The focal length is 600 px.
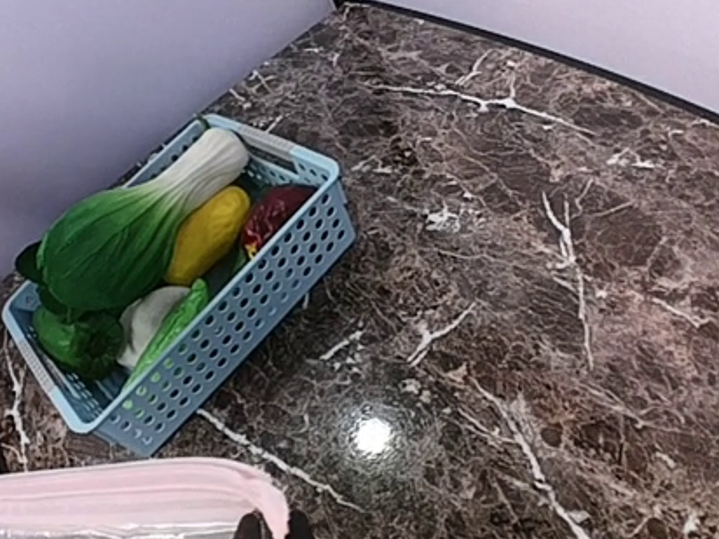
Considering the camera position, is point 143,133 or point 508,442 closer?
point 508,442

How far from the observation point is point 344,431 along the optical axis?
0.429m

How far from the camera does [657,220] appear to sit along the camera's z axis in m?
0.454

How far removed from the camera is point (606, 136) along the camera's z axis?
20.51 inches

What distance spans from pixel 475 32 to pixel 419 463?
1.705ft

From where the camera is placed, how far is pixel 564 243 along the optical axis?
1.544 feet

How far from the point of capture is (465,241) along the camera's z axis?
50.2 centimetres

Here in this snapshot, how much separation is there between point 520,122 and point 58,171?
1.857 feet

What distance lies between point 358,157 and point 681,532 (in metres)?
0.449

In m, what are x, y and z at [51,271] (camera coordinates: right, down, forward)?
(-0.238, 0.004, 0.421)

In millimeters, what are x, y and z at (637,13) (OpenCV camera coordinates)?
(280, -242, 508)

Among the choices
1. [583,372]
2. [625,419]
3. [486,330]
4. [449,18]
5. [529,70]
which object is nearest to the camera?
[625,419]

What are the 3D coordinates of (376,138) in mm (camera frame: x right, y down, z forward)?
(18, -135, 614)

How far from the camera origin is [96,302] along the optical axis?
444mm

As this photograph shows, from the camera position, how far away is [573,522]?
34.5cm

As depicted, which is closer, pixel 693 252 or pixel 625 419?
pixel 625 419

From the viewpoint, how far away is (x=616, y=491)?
34.7 centimetres

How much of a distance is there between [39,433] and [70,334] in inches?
5.00

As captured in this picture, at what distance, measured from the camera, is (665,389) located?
37.5 centimetres

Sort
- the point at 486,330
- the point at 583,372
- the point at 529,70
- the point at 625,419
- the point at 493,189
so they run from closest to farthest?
1. the point at 625,419
2. the point at 583,372
3. the point at 486,330
4. the point at 493,189
5. the point at 529,70

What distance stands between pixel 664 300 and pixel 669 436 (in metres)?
0.105

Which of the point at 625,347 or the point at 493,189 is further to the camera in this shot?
the point at 493,189

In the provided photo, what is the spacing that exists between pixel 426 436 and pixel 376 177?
27.0cm
